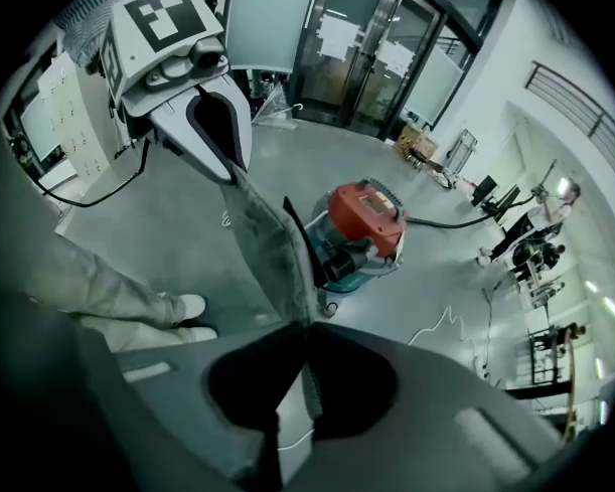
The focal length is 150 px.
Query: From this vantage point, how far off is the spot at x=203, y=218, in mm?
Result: about 723 mm
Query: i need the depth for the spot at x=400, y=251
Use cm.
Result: about 36.7 cm
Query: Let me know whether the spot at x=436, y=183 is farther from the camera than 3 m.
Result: no
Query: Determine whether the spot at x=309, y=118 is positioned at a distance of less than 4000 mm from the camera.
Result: yes
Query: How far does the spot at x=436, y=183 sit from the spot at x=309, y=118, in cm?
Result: about 221.4 cm
